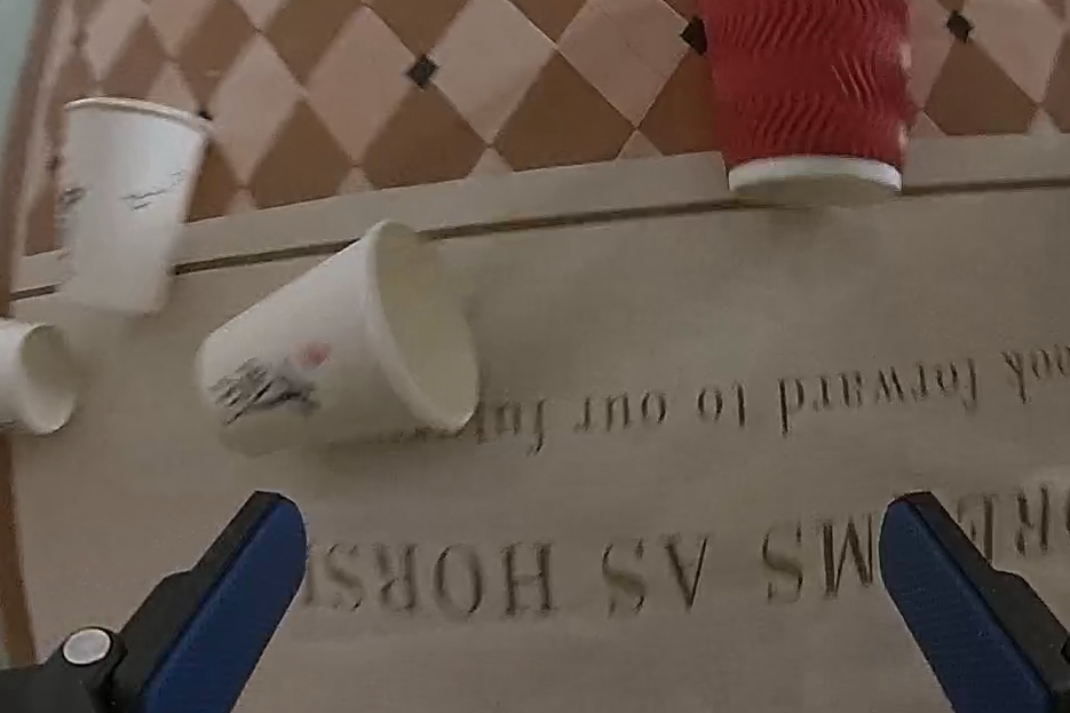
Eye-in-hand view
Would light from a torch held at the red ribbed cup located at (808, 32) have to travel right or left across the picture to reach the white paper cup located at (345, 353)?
left

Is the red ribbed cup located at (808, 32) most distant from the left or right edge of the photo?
left

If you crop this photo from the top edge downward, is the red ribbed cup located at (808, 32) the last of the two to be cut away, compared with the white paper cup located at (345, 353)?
no

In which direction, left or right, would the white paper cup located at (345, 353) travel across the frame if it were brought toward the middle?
right

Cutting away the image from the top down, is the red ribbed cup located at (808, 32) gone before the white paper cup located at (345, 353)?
yes

